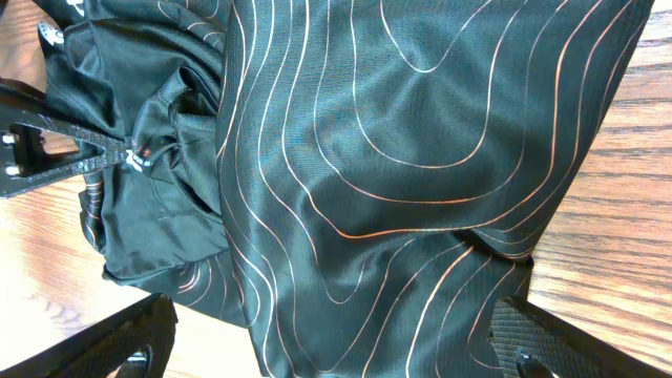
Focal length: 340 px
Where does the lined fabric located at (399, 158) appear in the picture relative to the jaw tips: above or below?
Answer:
Above.
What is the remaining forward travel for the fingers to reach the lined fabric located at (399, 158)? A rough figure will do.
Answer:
Approximately 0.06 metres.
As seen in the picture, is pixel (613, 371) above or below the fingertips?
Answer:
Below.
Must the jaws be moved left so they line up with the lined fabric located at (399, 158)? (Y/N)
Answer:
N
